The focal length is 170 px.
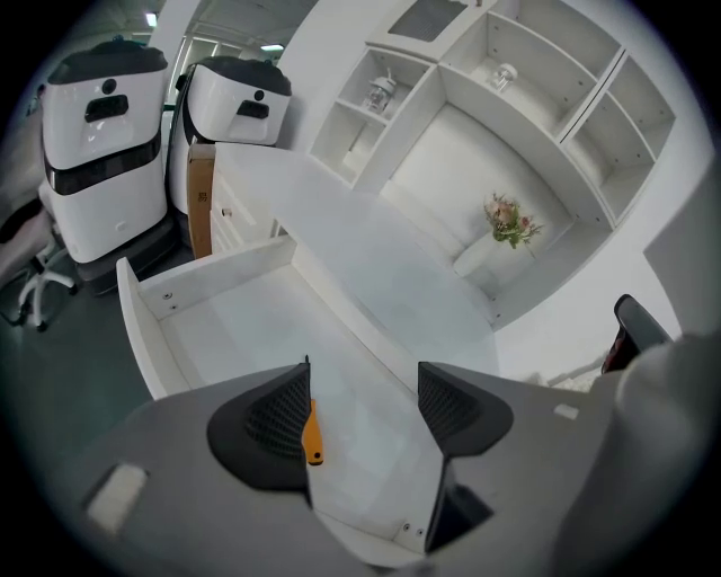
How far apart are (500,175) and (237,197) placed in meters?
0.857

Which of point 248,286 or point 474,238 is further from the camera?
point 474,238

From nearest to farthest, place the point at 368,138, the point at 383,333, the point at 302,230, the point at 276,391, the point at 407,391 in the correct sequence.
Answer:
the point at 276,391 → the point at 383,333 → the point at 302,230 → the point at 407,391 → the point at 368,138

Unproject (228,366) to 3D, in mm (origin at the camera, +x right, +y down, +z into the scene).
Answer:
(-204, 124, 205)

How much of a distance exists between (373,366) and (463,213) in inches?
25.74

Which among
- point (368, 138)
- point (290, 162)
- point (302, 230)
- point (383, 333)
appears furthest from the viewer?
point (368, 138)

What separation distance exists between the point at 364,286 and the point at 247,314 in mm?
214

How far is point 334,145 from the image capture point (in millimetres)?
612

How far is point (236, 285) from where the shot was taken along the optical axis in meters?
0.281

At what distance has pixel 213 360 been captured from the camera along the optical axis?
0.197 meters

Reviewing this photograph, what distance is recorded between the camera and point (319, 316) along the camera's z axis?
0.348 meters

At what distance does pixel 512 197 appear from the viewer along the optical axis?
47.5cm

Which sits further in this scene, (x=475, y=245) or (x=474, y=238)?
(x=474, y=238)

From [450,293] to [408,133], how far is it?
57.4 centimetres

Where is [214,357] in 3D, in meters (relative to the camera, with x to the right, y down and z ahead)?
(-0.226, 0.111, 0.200)

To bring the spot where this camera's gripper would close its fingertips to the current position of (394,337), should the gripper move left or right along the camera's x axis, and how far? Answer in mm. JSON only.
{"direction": "right", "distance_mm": 40}

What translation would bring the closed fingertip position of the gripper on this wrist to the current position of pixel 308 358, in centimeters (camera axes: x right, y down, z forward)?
(-10.4, 7.8, 17.1)

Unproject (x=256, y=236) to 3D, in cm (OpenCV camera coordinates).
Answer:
(-23.7, -11.0, 33.6)

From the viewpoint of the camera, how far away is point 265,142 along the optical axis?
677mm

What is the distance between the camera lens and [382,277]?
12.57 inches

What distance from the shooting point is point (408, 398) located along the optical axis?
1.085 feet

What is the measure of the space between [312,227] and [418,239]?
0.402 meters

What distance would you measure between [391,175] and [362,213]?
38.1cm

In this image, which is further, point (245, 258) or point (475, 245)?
point (475, 245)

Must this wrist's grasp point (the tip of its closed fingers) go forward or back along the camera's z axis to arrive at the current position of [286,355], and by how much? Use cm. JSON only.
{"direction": "forward", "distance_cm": 15.7}

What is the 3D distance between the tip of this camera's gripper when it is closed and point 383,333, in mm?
142

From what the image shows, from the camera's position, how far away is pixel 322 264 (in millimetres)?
257
